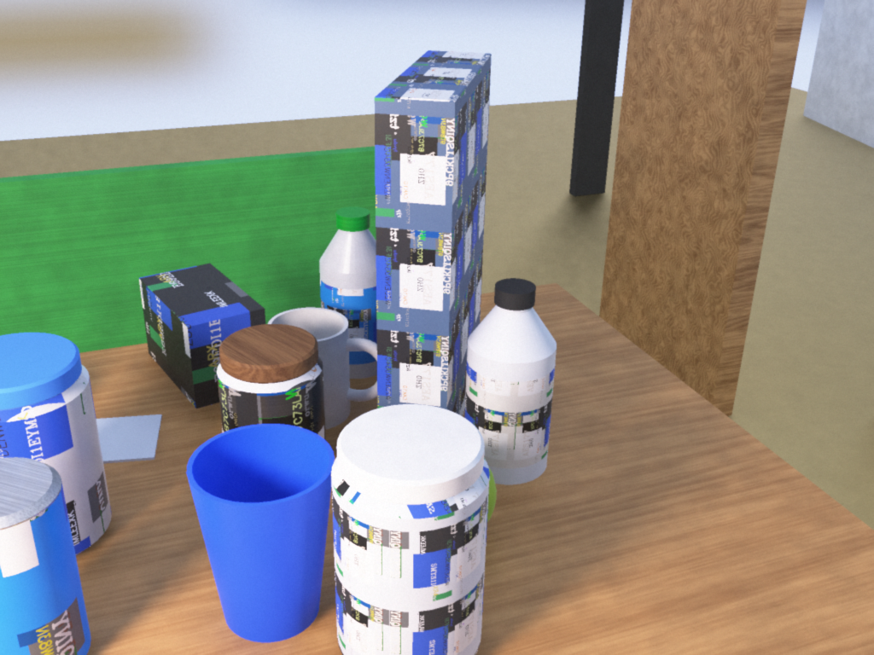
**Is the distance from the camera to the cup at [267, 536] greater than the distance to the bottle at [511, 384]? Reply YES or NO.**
NO

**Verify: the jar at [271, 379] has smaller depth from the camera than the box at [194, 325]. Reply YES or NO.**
YES

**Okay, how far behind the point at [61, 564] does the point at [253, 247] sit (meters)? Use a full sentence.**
How much farther the point at [253, 247] is than the point at [61, 564] from the camera: 0.685 m.

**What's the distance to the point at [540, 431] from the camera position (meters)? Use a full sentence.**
In this image, the depth of the point at [540, 431] is roughly 0.713 m.

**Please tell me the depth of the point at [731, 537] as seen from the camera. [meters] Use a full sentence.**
Along the camera's viewing axis, the point at [731, 537] is 0.670 m out.

